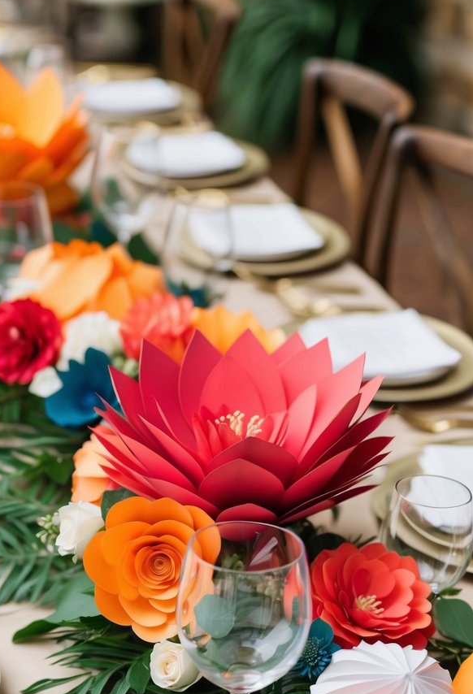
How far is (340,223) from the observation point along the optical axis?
437 centimetres

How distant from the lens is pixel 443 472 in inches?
44.7

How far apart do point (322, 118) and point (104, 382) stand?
168 inches

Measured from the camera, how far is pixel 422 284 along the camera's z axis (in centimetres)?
394

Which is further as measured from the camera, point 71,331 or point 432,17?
point 432,17

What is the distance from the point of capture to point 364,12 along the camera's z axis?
4.98m

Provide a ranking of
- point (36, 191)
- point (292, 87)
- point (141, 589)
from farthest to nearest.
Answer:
point (292, 87)
point (36, 191)
point (141, 589)

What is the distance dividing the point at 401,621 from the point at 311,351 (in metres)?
0.24

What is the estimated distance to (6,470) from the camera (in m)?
1.12

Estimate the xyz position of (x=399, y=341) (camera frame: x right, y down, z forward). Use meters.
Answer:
(0.21, -0.01, 1.43)

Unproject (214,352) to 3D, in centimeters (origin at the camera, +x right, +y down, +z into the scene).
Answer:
(-2, 0, 94)

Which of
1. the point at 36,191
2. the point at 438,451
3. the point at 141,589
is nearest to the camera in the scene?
the point at 141,589

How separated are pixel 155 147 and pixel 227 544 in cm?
100

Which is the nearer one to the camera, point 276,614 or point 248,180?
point 276,614

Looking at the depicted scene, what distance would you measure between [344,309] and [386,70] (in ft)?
12.1

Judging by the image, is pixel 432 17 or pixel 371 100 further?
pixel 432 17

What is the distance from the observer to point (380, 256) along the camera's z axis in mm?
2175

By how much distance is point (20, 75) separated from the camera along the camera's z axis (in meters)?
2.33

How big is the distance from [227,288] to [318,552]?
75 centimetres

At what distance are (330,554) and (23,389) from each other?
50 cm

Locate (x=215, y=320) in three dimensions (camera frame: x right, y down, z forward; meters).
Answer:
(-0.02, -0.03, 1.10)

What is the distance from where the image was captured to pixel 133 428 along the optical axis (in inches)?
34.3

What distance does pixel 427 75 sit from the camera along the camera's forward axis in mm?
5079
